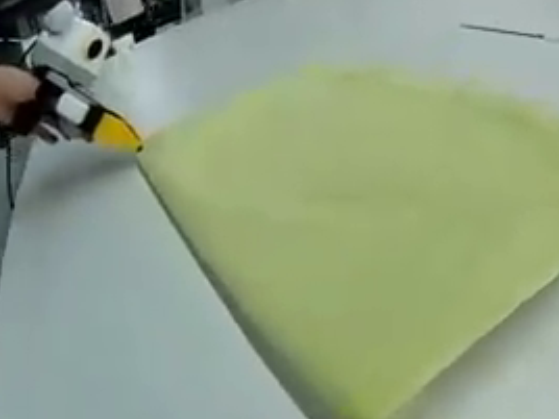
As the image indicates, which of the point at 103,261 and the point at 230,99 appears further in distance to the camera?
the point at 230,99

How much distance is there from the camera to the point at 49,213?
0.382 meters

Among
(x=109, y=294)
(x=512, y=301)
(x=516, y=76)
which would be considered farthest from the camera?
(x=516, y=76)

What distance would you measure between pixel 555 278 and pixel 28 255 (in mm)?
367

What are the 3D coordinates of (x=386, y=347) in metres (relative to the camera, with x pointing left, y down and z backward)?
(-0.036, 0.047, -0.142)

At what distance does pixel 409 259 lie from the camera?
0.568ft

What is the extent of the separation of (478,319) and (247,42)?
71.1cm

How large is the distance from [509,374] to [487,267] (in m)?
0.044

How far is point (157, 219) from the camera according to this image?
294 millimetres

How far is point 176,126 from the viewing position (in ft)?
1.442

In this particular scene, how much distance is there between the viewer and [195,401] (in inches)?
6.32

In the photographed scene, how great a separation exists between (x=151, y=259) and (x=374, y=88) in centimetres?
22.6

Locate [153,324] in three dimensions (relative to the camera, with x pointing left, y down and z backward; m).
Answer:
(0.064, 0.055, -0.207)

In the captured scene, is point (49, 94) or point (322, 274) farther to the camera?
point (49, 94)

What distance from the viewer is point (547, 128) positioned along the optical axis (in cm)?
22.1

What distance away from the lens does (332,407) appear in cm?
13.5

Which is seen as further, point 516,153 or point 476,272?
point 516,153

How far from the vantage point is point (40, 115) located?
0.402 metres

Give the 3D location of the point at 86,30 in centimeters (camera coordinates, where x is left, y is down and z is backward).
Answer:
(21.1, -18.6, -40.7)

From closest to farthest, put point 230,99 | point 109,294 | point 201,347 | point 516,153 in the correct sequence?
point 201,347 < point 516,153 < point 109,294 < point 230,99

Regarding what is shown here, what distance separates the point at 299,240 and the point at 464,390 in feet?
0.352

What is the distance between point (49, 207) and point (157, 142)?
5.05 inches

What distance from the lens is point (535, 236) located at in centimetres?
15.8
